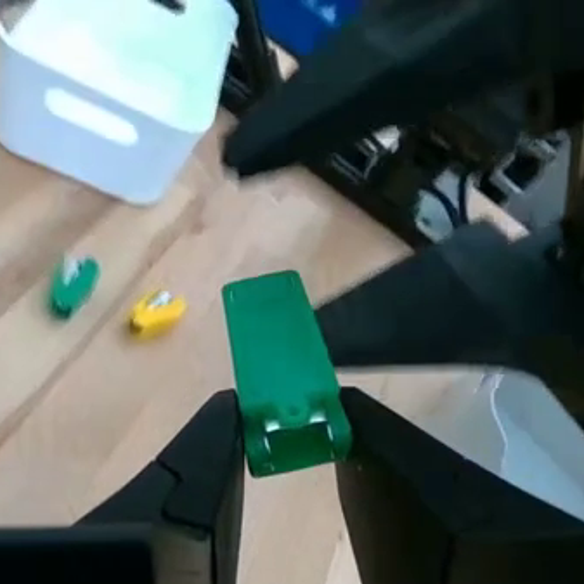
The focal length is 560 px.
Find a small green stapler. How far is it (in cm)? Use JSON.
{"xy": [279, 375], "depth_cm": 9.4}
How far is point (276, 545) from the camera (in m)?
0.312
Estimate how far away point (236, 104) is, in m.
0.514
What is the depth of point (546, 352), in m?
0.130
